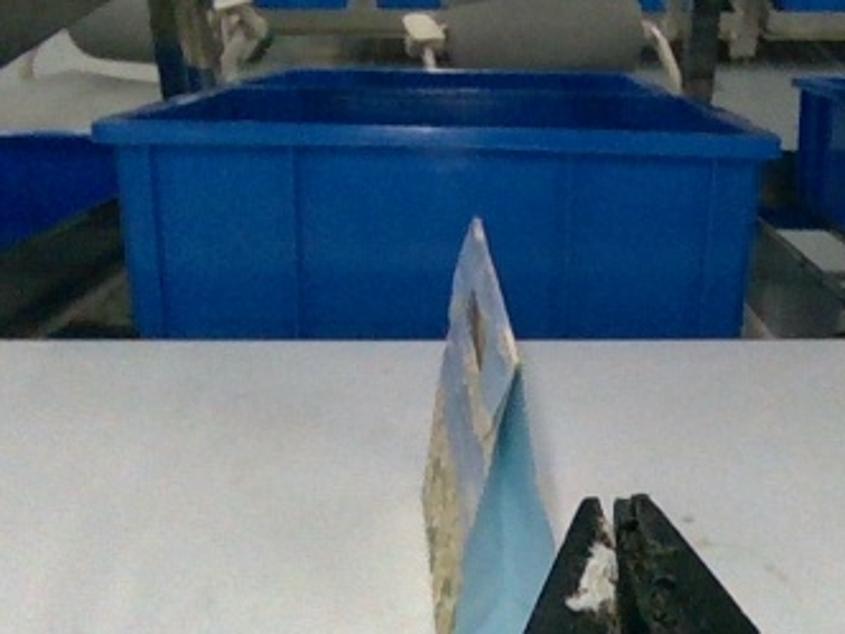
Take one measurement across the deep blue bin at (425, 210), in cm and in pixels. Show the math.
True size ≈ 43.4 cm
Endpoints: (123, 210), (754, 210)
Apparent size = 754 − 123 = 631 px
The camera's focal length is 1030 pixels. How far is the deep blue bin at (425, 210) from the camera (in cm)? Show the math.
Depth = focal length × true size ÷ apparent size = 1030 × 43.4 ÷ 631 = 70.8 cm
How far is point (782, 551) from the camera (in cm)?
49.6
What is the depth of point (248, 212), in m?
0.699
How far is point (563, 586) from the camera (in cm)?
8.4
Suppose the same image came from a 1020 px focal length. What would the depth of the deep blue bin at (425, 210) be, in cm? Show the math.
Depth = focal length × true size ÷ apparent size = 1020 × 43.4 ÷ 631 = 70.2 cm
